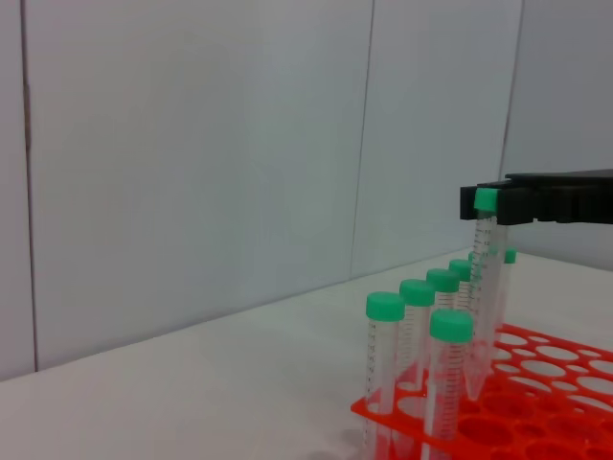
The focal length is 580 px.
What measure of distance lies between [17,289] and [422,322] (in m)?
0.310

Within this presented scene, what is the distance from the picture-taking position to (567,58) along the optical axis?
0.908 meters

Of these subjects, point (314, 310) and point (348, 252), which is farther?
point (348, 252)

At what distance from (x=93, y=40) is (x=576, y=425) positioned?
16.72 inches

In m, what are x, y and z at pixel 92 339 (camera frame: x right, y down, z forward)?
(-0.179, 0.093, 0.508)

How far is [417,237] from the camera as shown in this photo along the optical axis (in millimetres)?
852

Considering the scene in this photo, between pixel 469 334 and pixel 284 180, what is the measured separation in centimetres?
37.1

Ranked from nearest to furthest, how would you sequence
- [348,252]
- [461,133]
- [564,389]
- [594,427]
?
[594,427] → [564,389] → [348,252] → [461,133]

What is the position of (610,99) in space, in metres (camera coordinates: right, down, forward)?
(0.462, -0.199, 0.877)

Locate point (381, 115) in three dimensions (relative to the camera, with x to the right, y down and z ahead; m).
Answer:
(0.102, -0.146, 0.730)

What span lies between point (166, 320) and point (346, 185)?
0.911 ft

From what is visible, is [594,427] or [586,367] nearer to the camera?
[594,427]

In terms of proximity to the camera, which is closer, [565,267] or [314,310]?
[314,310]

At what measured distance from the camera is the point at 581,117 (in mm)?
906

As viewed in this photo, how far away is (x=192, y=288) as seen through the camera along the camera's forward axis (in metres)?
0.574

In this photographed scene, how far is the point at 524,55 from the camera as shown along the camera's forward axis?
947mm

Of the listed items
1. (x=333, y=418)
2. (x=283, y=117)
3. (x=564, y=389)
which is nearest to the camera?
(x=564, y=389)

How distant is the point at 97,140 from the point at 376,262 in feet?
1.411

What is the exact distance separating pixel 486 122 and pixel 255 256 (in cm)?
49.5

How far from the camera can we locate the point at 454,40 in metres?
0.811

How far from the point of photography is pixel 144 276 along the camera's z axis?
532 millimetres

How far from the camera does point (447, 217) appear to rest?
902 mm

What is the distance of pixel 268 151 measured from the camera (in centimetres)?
60.7
